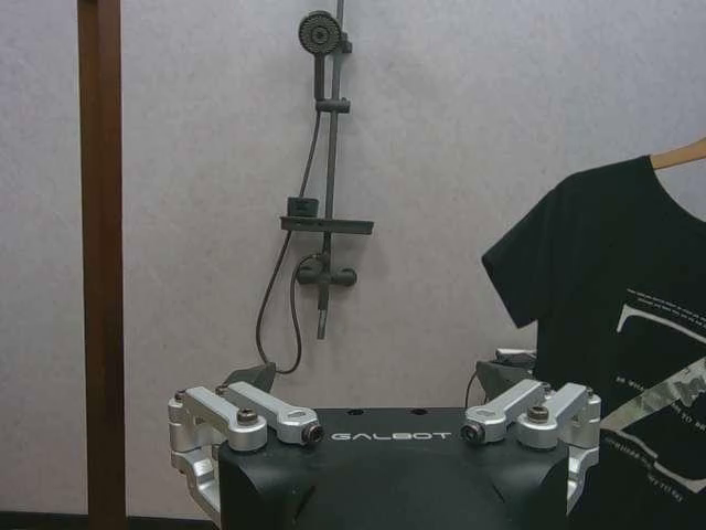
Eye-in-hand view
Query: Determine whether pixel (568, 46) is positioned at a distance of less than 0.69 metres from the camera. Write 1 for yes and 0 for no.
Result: 0
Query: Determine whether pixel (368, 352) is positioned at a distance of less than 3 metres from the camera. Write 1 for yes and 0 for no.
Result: 1
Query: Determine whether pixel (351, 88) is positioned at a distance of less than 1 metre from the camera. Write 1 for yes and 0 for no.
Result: 0
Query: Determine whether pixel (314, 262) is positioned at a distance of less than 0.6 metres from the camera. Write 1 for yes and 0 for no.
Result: 0
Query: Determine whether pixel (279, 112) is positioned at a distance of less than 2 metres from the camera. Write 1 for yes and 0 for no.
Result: 1
